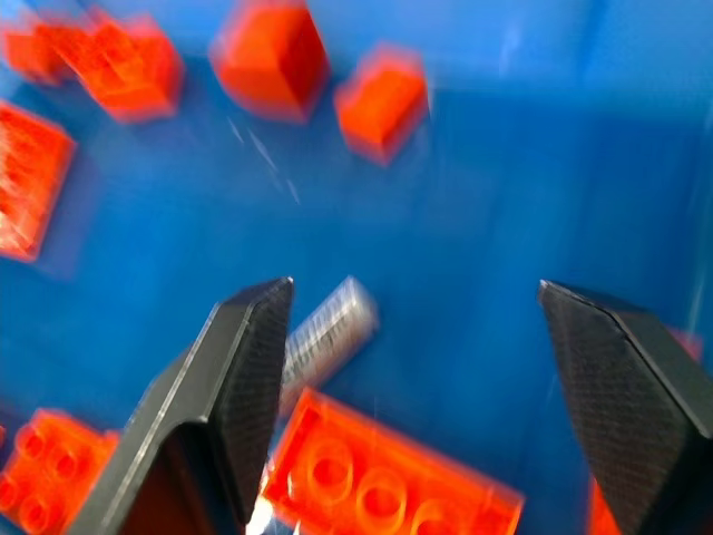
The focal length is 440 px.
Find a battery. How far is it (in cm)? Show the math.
Location: (324, 334)
Edge pixels: (297, 326), (338, 367)
Size in pixels = sqrt((338 - 297)**2 + (367 - 326)**2) = 58 px
Physical size ~ 1.9 cm
Depth = focal length * physical size / size in pixels = 440 * 1.9 / 58 = 14.4 cm
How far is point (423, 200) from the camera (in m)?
0.150
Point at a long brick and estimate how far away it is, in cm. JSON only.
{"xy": [390, 480], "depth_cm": 10.3}
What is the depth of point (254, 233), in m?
0.165
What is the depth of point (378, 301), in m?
0.142
